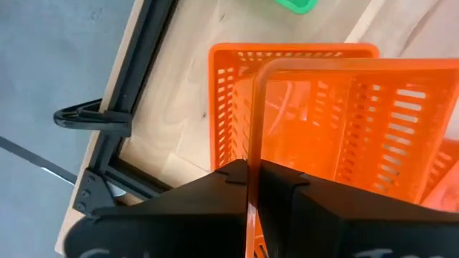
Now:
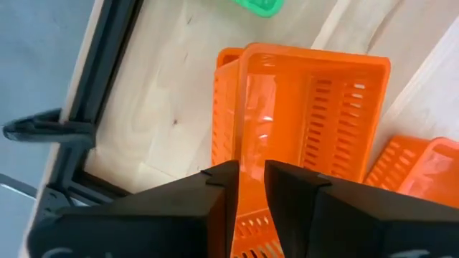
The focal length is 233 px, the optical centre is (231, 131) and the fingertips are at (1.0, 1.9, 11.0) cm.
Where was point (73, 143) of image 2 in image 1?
[111, 131]
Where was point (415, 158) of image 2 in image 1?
[452, 161]
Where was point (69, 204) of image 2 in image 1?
[106, 190]
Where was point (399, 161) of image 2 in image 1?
[433, 164]
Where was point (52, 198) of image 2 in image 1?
[91, 180]
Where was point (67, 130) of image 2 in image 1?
[107, 119]
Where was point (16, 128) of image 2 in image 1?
[64, 116]
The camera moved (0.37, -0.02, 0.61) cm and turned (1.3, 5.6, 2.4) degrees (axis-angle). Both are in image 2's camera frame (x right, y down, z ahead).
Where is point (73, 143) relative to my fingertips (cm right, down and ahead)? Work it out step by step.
Same point in image 1: (111, 131)
Lens distortion: small
Corrected for the turn = (111, 131) rotated by (-1.3, -5.6, -2.4) degrees = (81, 142)
Parallax in x = 81 - 73 = 8 px, too small to triangulate
Depth by eye ≈ 20.6 cm
Right of the camera = (x - centre x) · depth / focal length = (73 - 231) · 20.6 / 233 = -14.0 cm
Down from the camera = (y - centre y) · depth / focal length = (143 - 131) · 20.6 / 233 = 1.1 cm
Offset = (right, down, depth) - fingertips = (-14.0, 1.1, 20.6) - (1.0, 1.9, 11.0) = (-15.0, -0.8, 9.6) cm
If I closed now, would that point be between the fingertips? no
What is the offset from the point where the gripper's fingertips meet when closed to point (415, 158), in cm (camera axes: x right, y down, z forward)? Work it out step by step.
Same point in image 1: (452, 161)
Lens distortion: small
Corrected for the turn = (452, 161) rotated by (-1.3, -5.6, -2.4) degrees = (414, 156)
Parallax in y = 156 - 158 = -2 px, too small to triangulate
Depth by eye ≈ 19.2 cm
Right of the camera ≈ 15.4 cm
Down from the camera ≈ 2.3 cm
Offset = (right, down, depth) - fingertips = (15.4, 2.3, 19.2) - (1.0, 1.9, 11.0) = (14.4, 0.4, 8.2) cm
If I closed now, would that point be between the fingertips? no
